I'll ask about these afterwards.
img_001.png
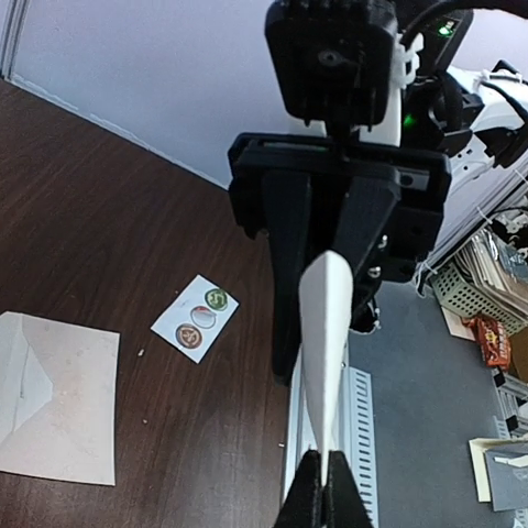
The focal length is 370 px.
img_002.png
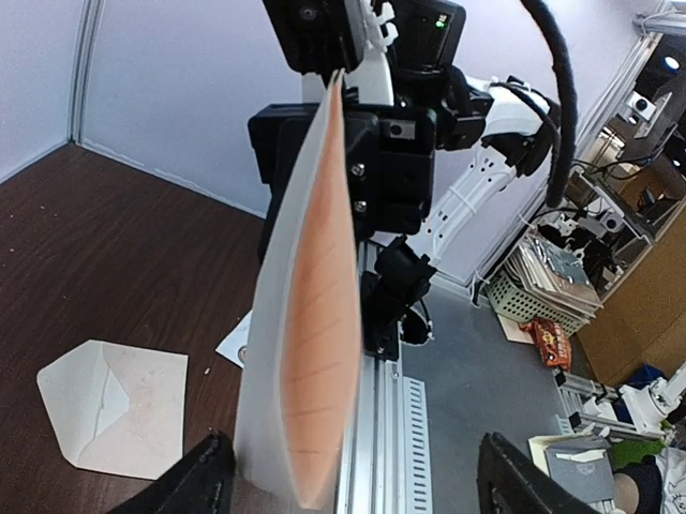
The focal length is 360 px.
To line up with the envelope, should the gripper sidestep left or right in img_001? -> left
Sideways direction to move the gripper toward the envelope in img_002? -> left
